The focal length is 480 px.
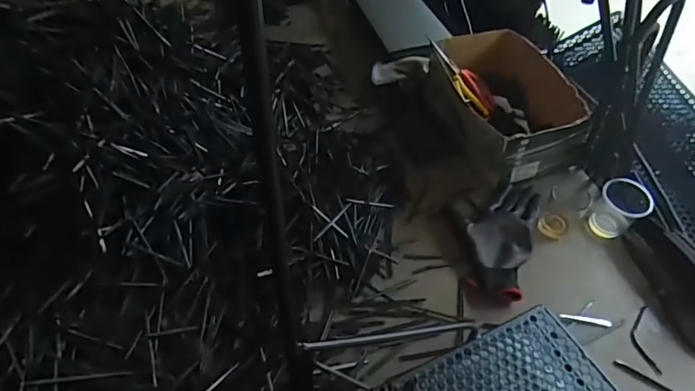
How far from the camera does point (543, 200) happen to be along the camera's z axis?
0.745 m

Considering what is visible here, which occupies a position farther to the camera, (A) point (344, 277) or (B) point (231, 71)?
(B) point (231, 71)

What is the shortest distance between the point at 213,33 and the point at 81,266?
59.4 centimetres

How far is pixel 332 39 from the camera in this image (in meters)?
1.010

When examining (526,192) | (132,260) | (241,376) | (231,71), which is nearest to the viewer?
(241,376)

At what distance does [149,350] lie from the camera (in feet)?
1.915

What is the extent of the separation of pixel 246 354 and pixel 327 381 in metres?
0.104

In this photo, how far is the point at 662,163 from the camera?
0.843m

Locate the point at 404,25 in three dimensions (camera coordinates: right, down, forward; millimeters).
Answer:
(127, -380, 1064)

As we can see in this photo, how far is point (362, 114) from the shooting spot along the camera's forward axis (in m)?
0.937

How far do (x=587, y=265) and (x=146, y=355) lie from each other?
625 millimetres

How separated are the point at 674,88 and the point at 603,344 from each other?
492mm

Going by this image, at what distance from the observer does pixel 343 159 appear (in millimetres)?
793

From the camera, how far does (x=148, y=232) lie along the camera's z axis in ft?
2.164

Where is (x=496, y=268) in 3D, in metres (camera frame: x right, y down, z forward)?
(0.215, 0.105, 0.684)

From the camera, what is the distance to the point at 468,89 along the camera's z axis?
0.879 m

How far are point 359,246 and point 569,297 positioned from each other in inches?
12.08

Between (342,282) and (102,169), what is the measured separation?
1.163ft

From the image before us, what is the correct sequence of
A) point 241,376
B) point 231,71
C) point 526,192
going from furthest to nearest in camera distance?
point 231,71 > point 526,192 > point 241,376

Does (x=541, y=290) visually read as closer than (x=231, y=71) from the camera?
Yes

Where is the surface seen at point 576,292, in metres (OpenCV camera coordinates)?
(0.329, 0.139, 0.682)

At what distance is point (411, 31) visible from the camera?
1070 mm

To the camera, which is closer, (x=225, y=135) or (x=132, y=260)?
(x=132, y=260)
